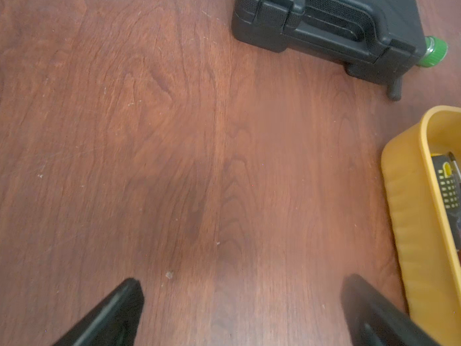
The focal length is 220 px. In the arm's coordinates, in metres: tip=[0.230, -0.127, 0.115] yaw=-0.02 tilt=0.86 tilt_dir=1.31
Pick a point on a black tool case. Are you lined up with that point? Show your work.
Black tool case: at (327, 4)
Where the gripper would land, going straight down: (212, 263)
Offset right in the picture ~ 0.112 m
Offset up in the picture ~ 0.253 m
Picture right, in the arm's axes = (cos(yaw), sin(yaw)) = (cos(-0.02), sin(-0.02)) = (1.000, -0.020)
Picture up, in the arm's axes = (-sin(yaw), cos(yaw)) = (0.020, 1.000)
Move = offset right * picture right + offset up * picture up = 0.112 * (1.000, -0.020) + 0.253 * (0.020, 1.000) = (0.117, 0.251) m
Target = tip + move = (0.230, -0.127) + (0.117, 0.251) = (0.347, 0.124) m
Length of the move = sqrt(0.117**2 + 0.251**2) = 0.277 m
Lined up (within 0.02 m)? 0.277 >= 0.02, so no
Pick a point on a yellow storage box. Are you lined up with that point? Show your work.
Yellow storage box: at (431, 277)
Where the gripper would land, going straight down: (212, 263)
Offset right in the picture ~ 0.186 m
Offset up in the picture ~ -0.012 m
Picture right, in the arm's axes = (cos(yaw), sin(yaw)) = (cos(-0.02), sin(-0.02)) = (1.000, -0.020)
Picture up, in the arm's axes = (-sin(yaw), cos(yaw)) = (0.020, 1.000)
Move = offset right * picture right + offset up * picture up = 0.186 * (1.000, -0.020) + (-0.012) * (0.020, 1.000) = (0.186, -0.016) m
Target = tip + move = (0.230, -0.127) + (0.186, -0.016) = (0.416, -0.143) m
Length of the move = sqrt(0.186**2 + (-0.016)**2) = 0.187 m
Lined up (within 0.02 m)? 0.187 >= 0.02, so no
